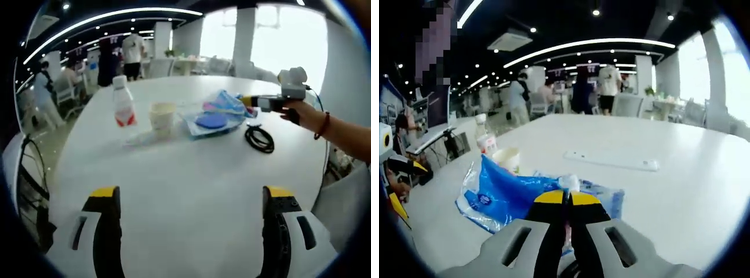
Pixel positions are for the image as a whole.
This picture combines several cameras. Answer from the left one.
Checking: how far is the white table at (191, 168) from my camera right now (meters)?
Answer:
0.260 m
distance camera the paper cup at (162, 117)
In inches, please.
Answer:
11.0 in
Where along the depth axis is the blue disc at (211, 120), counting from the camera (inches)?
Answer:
15.6 in
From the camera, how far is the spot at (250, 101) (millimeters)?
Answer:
265 mm
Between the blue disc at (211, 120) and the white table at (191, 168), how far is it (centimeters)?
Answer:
19.4 cm
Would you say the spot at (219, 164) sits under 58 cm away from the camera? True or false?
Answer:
true
